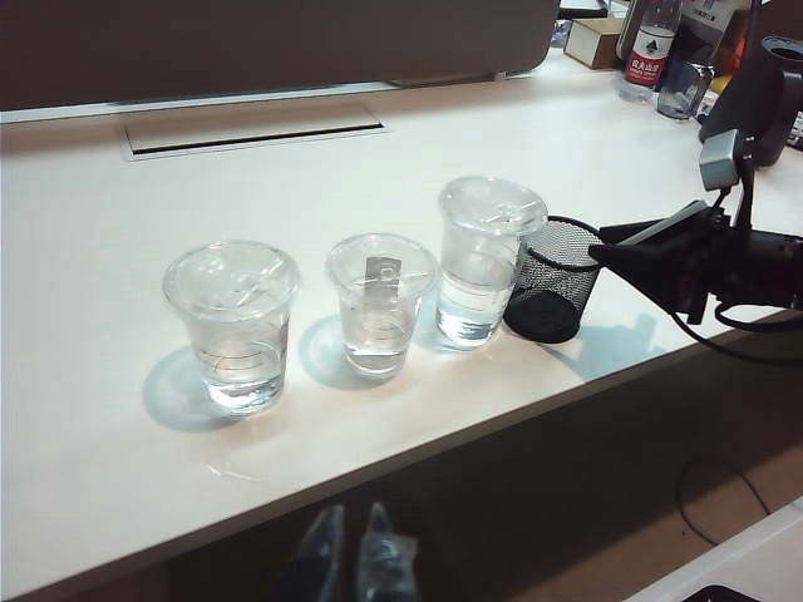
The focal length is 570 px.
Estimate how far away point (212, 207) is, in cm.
70.6
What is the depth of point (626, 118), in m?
1.07
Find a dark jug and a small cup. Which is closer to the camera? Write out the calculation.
Dark jug: at (759, 103), depth ≈ 90.3 cm
Small cup: at (232, 289), depth ≈ 41.7 cm
Compare the depths: 41.7 < 90.3
Answer: small cup
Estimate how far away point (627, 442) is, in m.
1.42
